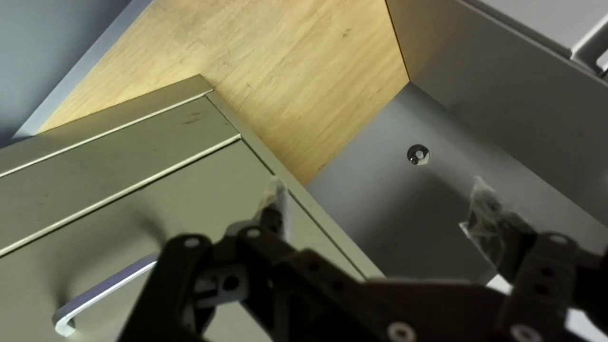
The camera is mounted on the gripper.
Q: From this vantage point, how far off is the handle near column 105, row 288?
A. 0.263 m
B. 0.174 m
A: A
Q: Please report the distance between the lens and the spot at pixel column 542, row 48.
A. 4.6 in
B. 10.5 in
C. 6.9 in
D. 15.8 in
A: D
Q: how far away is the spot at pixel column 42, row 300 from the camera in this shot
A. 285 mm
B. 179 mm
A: A
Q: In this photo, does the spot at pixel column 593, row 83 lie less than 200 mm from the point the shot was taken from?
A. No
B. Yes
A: A
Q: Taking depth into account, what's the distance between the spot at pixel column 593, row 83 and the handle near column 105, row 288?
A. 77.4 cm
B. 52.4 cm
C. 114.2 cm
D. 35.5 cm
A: B
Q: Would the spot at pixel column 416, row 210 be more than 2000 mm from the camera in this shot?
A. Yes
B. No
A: B
